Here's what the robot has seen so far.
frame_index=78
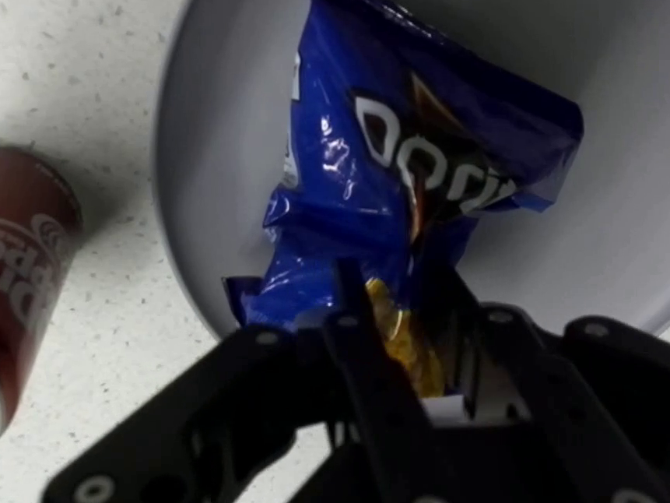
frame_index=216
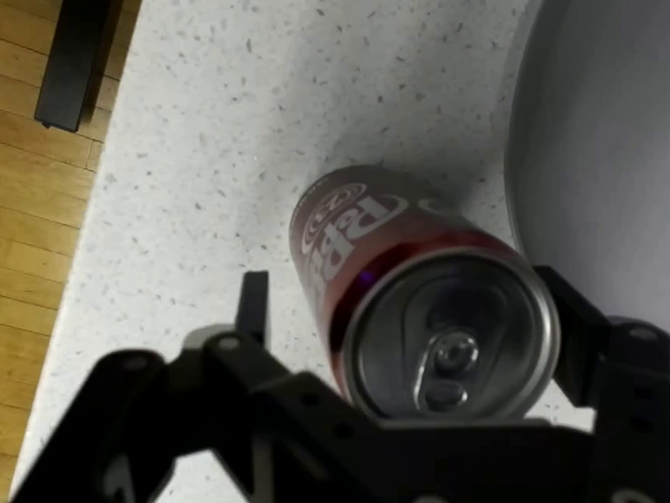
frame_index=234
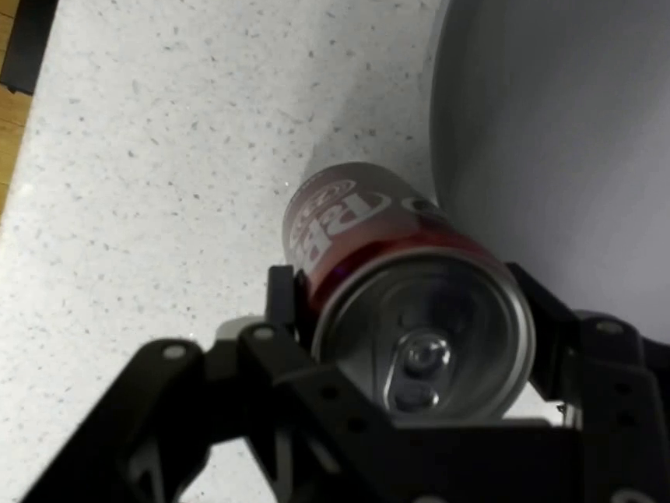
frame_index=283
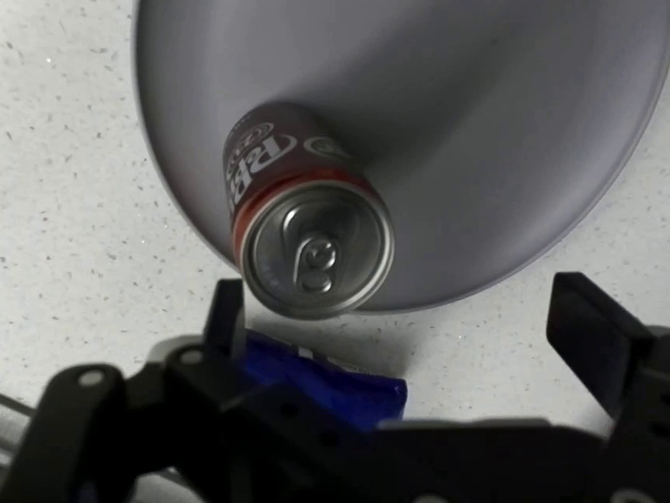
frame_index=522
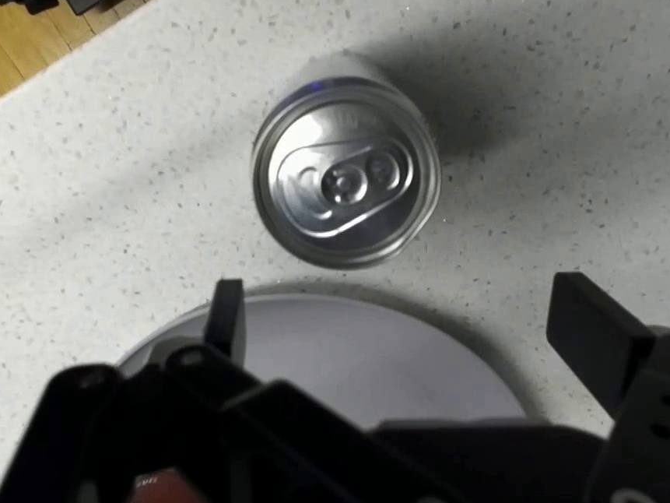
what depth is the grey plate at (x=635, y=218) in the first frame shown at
10.6 inches

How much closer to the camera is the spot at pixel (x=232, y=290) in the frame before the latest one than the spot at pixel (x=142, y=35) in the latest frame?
3.8 inches

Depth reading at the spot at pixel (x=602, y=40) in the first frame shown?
8.9 inches

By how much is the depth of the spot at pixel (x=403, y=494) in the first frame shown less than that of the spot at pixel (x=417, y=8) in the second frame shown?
5.5 inches

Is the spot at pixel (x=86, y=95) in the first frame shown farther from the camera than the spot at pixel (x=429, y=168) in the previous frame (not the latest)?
No

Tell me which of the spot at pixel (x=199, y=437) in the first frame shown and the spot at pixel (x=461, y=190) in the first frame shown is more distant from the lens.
The spot at pixel (x=461, y=190) in the first frame shown

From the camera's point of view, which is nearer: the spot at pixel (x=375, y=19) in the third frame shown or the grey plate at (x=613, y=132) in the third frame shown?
The spot at pixel (x=375, y=19) in the third frame shown

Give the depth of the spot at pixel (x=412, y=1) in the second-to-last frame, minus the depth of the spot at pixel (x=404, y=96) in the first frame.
4.1 inches

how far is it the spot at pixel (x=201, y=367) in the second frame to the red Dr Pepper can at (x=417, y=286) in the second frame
2.1 inches

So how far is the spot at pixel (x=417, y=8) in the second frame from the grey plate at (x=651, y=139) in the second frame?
4.5 inches

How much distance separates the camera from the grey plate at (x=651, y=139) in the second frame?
9.6 inches

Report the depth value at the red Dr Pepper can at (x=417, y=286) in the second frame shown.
5.3 inches

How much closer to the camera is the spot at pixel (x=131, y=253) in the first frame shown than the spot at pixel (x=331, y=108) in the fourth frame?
2.0 inches

